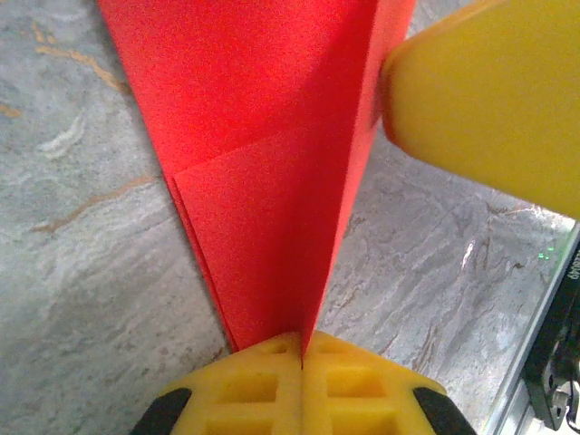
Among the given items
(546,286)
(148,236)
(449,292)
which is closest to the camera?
(148,236)

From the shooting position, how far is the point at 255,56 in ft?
0.23

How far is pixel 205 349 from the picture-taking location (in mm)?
79

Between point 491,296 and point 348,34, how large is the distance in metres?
0.15

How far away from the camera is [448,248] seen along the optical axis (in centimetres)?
14.0

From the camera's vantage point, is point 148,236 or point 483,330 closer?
point 148,236

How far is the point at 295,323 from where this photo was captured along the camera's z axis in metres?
0.09

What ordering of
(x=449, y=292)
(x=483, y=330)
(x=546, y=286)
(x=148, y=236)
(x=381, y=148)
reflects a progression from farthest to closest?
(x=546, y=286)
(x=483, y=330)
(x=449, y=292)
(x=381, y=148)
(x=148, y=236)

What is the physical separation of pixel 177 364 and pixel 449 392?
0.13m

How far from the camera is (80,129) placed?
0.06 m

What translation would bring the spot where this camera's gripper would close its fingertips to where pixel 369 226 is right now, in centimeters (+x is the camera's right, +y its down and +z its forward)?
(2.2, -3.3, 1.7)

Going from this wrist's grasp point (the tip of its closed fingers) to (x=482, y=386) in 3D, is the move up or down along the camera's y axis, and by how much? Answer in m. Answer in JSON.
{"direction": "down", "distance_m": 0.048}

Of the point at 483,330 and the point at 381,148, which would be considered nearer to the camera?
the point at 381,148

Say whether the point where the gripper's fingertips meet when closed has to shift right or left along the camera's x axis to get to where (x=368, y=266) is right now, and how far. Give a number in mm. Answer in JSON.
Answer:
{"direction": "right", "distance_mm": 22}

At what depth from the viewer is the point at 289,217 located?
80mm

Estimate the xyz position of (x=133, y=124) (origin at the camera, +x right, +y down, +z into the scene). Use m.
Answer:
(-0.030, -0.017, 0.066)

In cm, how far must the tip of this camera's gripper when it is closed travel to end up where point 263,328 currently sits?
1.5

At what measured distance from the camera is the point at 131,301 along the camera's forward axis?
0.07 meters

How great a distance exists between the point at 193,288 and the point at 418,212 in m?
0.08

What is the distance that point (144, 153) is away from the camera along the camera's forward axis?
6.7 centimetres

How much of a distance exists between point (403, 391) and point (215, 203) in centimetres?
5.0

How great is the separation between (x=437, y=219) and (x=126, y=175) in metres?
0.11

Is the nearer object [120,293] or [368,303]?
[120,293]

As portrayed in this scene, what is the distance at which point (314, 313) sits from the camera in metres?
0.09

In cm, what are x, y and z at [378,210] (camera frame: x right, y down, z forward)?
(2.6, -0.2, 11.1)

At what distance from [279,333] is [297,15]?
0.233 ft

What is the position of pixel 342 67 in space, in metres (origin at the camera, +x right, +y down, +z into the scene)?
(0.010, -0.032, 0.075)
